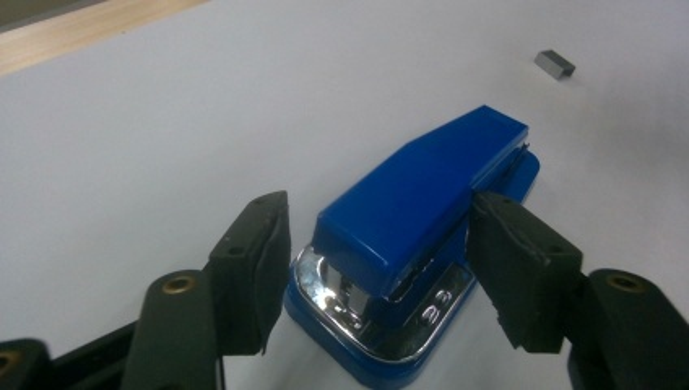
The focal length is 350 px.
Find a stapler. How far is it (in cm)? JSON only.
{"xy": [384, 280], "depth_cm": 8.4}
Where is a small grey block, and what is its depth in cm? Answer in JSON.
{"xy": [553, 64], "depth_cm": 24.0}
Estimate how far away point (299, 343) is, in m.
0.123
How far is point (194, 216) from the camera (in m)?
0.152
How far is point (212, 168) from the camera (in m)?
0.169
